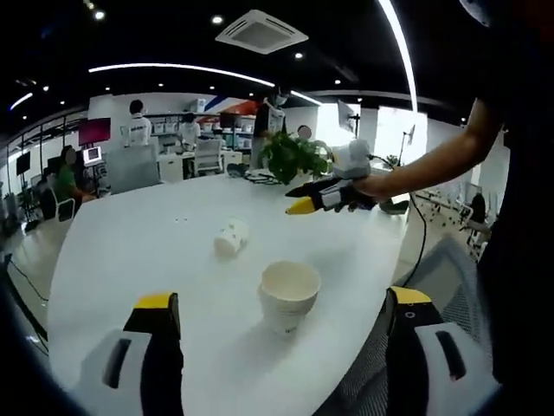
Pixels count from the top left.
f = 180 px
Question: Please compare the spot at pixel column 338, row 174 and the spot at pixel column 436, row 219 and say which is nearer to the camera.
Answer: spot at pixel column 338, row 174

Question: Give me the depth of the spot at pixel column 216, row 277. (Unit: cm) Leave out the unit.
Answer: 33.6

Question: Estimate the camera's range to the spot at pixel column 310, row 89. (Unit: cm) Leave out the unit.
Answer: 493.3

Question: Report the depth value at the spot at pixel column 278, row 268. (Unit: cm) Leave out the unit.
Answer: 23.1

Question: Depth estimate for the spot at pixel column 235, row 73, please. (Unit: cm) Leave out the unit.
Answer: 328.7

